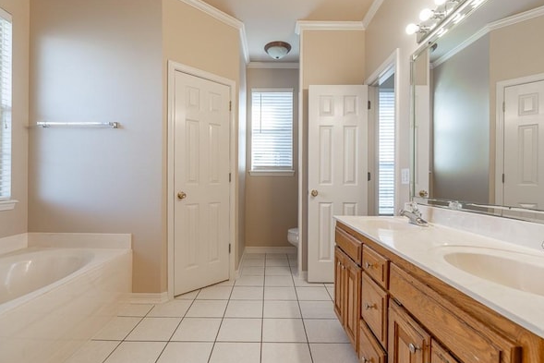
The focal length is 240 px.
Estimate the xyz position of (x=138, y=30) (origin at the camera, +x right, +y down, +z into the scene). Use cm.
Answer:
(-115, -129, 199)

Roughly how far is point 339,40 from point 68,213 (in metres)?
3.06

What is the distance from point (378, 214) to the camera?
227 cm

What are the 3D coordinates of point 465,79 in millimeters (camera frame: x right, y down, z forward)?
(954, -504, 1207)

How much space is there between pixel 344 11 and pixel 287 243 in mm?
2797

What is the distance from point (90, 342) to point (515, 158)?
8.16 feet

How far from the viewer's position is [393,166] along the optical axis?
1926 mm

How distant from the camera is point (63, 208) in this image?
6.51ft

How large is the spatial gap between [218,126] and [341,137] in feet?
4.05

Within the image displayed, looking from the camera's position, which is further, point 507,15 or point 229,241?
point 229,241

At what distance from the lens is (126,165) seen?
1998 millimetres

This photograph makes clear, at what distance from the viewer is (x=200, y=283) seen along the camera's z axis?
2273 millimetres

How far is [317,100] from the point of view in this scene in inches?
93.9

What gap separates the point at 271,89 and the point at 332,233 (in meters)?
2.13

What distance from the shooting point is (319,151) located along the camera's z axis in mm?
2405

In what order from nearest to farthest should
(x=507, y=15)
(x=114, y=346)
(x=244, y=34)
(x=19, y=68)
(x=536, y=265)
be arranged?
(x=536, y=265)
(x=507, y=15)
(x=114, y=346)
(x=19, y=68)
(x=244, y=34)

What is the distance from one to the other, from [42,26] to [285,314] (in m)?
3.13

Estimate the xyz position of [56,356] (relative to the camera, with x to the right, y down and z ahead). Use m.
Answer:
(-1.20, 0.98, 1.30)

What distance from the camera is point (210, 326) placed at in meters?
1.71

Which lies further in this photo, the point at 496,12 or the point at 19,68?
the point at 19,68

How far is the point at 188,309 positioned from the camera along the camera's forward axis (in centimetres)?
193

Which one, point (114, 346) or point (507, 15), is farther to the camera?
point (114, 346)

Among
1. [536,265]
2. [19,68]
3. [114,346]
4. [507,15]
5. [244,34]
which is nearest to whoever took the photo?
[536,265]
